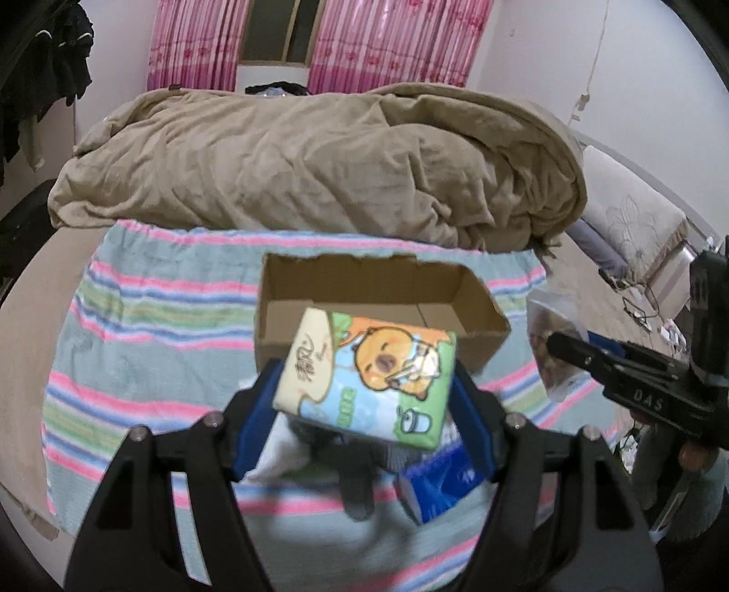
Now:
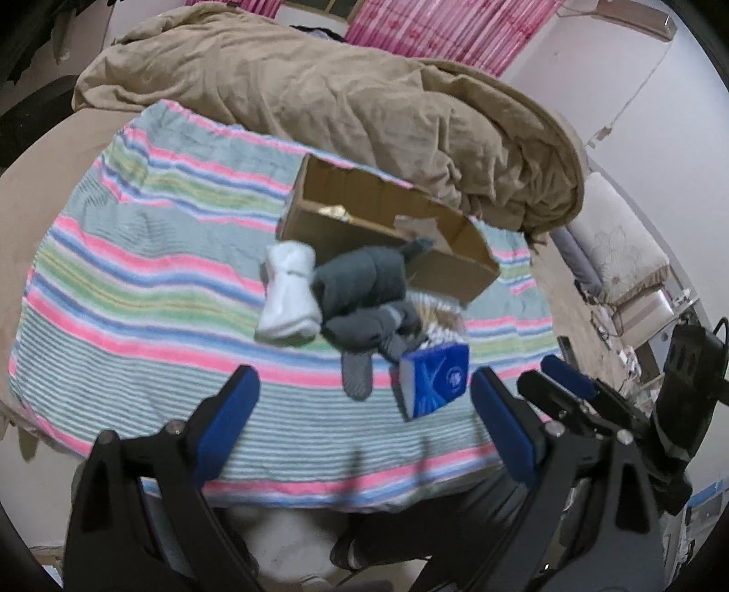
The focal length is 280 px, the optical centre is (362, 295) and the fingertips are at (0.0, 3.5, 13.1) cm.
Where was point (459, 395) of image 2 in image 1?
[474, 488]
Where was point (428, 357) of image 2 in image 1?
[430, 469]
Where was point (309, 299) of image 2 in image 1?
[294, 437]
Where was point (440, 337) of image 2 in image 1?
[446, 436]
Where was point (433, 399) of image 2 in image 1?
[445, 500]
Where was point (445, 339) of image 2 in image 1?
[449, 439]
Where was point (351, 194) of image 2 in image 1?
[326, 282]
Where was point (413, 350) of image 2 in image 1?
[413, 463]
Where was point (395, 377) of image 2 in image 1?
[398, 491]
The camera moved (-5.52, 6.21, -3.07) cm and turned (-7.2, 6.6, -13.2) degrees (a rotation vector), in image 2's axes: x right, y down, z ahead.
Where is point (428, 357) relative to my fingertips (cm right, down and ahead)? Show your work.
Match in image 1: (430, 469)
Lens distortion: too large to triangulate
Estimated depth ≈ 22.8 cm
Right of the camera ≈ 5.6 cm
Down from the camera ≈ 5.3 cm
Offset = (right, down, depth) − fingertips = (5.6, 5.3, 22.8) − (0.0, 3.5, 13.1) = (5.6, 1.8, 9.7) cm
Between the fingers? no
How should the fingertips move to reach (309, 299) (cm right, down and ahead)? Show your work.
Match in image 1: (294, 437)
Lens distortion: too large to triangulate
Estimated depth ≈ 21.6 cm
Right of the camera = (x − centre x) × depth ÷ focal length = (309 − 362) × 21.6 ÷ 280 = -4.1 cm
Down from the camera = (y − centre y) × depth ÷ focal length = (299 − 295) × 21.6 ÷ 280 = 0.3 cm
Offset = (right, down, depth) − fingertips = (-4.1, 0.3, 21.6) − (0.0, 3.5, 13.1) = (-4.1, -3.2, 8.5) cm
Between the fingers? no
